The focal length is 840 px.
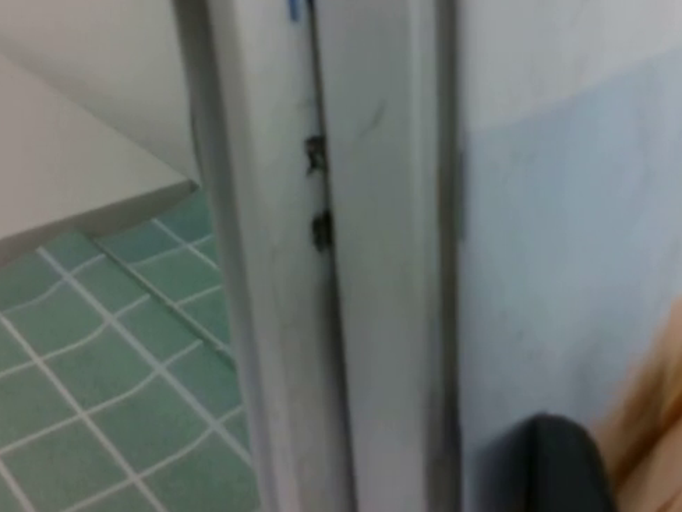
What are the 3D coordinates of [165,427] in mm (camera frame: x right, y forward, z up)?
(-82, 400, -80)

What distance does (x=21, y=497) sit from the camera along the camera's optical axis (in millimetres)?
364

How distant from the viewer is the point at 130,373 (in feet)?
1.41

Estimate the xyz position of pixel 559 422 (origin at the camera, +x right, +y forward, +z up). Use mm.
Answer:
(28, 108, -21)

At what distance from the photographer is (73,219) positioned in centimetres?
53.2

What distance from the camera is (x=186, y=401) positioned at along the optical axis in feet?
1.36

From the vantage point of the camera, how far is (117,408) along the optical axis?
16.10 inches

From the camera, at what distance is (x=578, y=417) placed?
4.70 inches

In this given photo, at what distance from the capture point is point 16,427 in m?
0.40

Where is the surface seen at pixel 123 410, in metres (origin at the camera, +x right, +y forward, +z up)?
(-0.103, 0.407, -0.074)

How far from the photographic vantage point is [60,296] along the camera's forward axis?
0.48 meters

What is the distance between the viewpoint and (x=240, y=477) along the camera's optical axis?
0.38m
